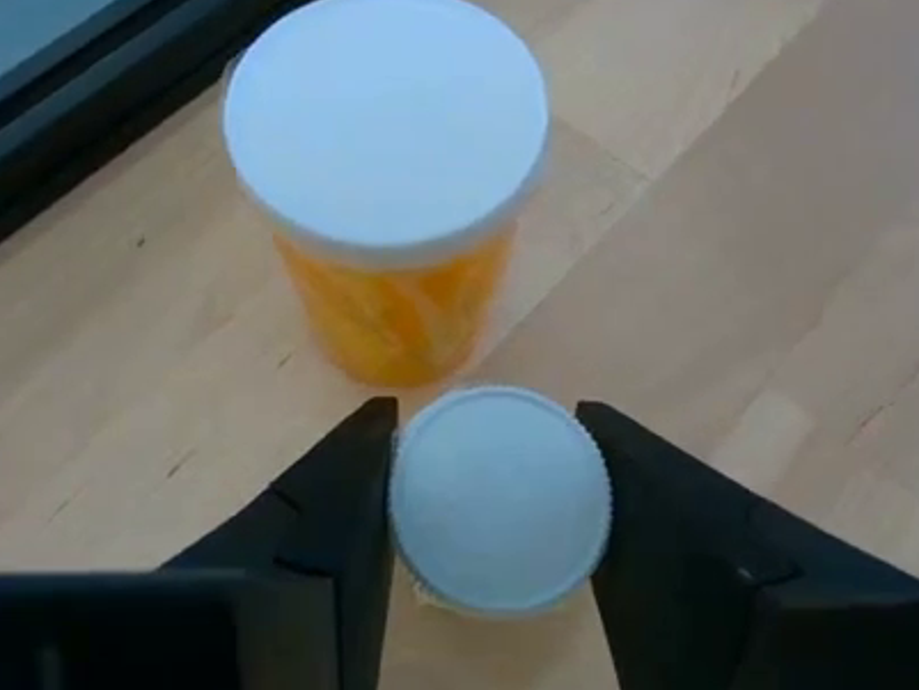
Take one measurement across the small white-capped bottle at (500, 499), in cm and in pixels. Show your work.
True span ≈ 2.6 cm
Edges: (500, 386), (500, 617)
Apparent span = 617 - 386 = 231 px
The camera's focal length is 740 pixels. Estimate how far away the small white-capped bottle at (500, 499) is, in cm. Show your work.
Distance = focal length * true span / apparent span = 740 * 2.6 / 231 = 8.3 cm
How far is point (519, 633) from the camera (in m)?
0.137
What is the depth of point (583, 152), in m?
0.182
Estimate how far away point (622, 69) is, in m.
0.193
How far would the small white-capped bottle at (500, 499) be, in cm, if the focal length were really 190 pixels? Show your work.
Distance = focal length * true span / apparent span = 190 * 2.6 / 231 = 2.1 cm
